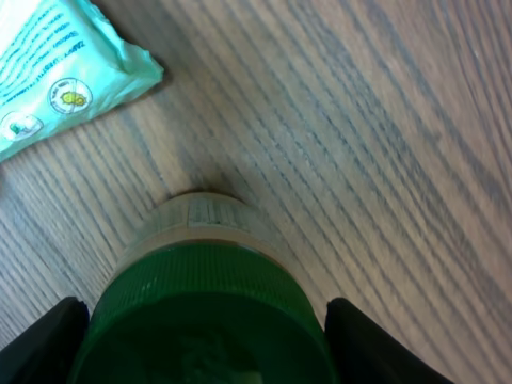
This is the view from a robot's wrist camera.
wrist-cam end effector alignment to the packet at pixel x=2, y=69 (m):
0.071 left / 0.060 up
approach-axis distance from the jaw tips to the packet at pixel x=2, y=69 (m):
0.048
